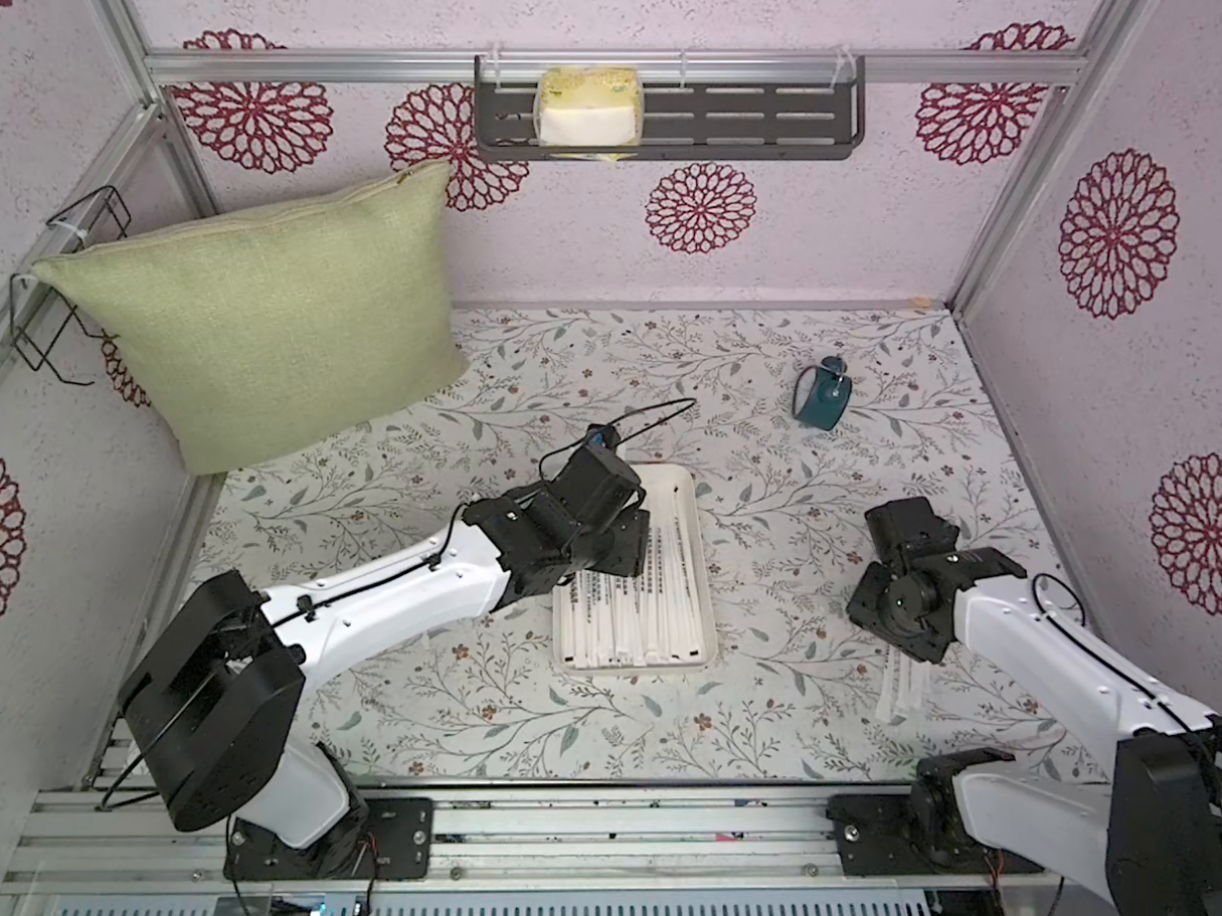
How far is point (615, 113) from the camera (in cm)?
92.1
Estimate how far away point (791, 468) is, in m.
1.048
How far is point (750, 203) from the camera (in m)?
1.148
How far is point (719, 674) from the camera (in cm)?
86.6
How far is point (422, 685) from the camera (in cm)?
85.7
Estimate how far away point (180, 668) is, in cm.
45.1
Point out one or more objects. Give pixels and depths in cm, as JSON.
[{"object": "green cushion", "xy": [329, 310], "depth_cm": 83.4}, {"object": "teal alarm clock", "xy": [831, 386], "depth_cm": 102.3}, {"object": "yellow white sponge box", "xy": [591, 113], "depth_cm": 92.1}]
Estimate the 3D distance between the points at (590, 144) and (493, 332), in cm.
39.3
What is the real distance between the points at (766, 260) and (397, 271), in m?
0.644
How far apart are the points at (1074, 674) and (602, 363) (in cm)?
76.0
